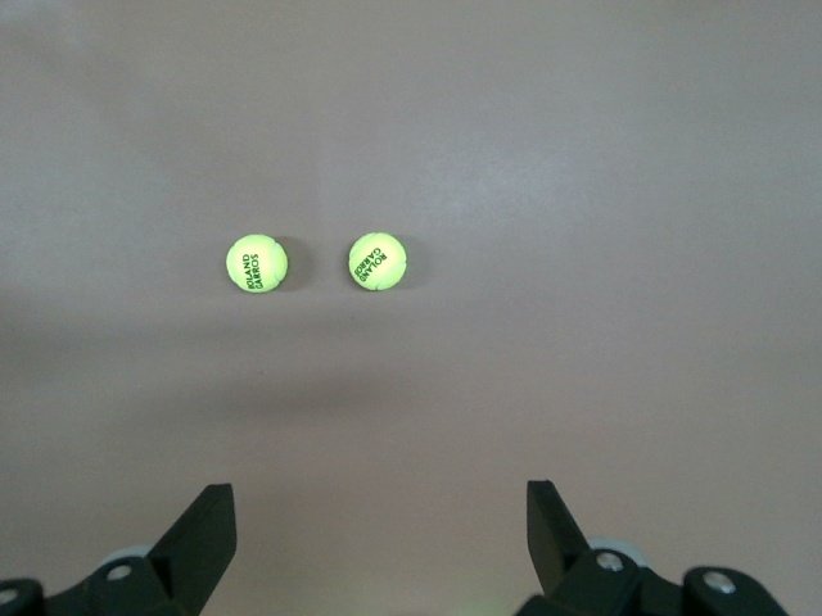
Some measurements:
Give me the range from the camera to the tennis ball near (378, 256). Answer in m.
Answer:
0.564
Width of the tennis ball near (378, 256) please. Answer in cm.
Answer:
6.4
